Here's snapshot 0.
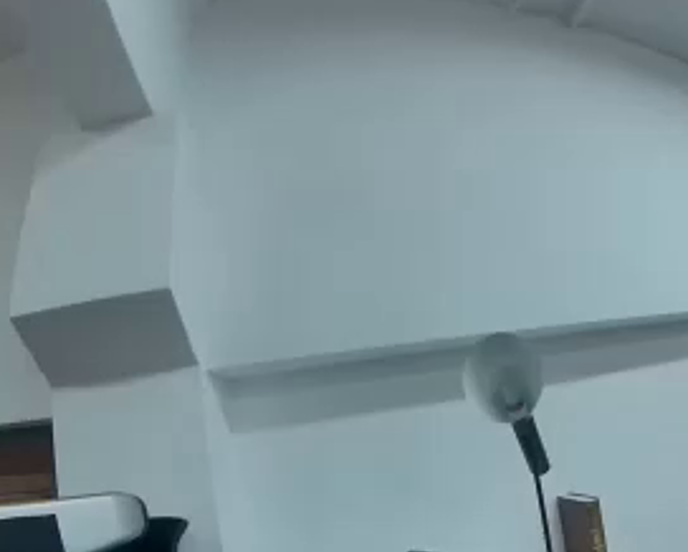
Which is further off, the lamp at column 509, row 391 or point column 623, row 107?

point column 623, row 107

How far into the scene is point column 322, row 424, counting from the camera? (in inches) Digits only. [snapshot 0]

38.4

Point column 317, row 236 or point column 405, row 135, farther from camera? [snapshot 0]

point column 405, row 135

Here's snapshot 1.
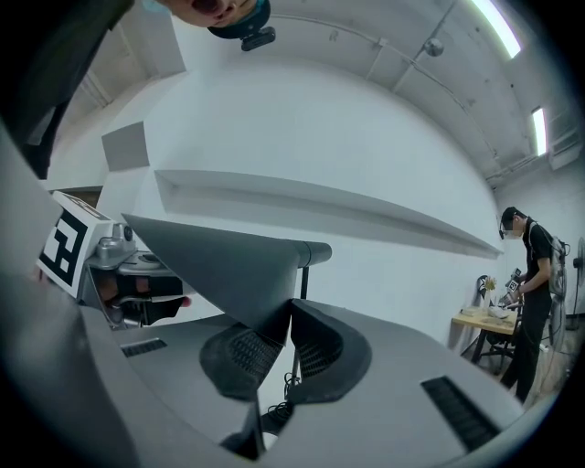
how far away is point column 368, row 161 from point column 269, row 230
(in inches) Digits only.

22.8

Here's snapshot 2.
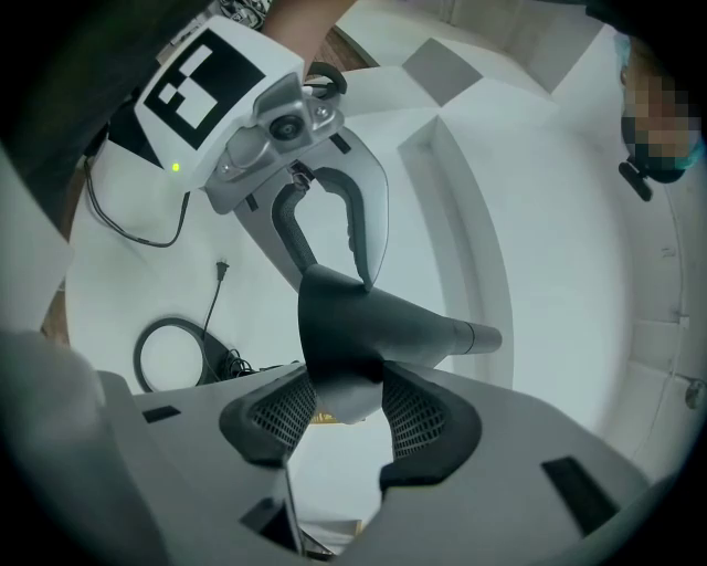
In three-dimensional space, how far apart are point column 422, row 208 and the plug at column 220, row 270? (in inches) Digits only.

25.6

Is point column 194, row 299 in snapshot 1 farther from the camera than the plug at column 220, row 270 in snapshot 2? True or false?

True.

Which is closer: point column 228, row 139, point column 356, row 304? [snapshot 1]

point column 228, row 139

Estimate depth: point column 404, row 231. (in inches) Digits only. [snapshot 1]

28.0

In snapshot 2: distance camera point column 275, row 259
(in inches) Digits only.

4.4

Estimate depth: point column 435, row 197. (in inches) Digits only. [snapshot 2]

22.3

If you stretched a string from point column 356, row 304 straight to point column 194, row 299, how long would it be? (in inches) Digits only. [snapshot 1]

29.1

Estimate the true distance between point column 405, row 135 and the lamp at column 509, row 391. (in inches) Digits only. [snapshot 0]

34.7

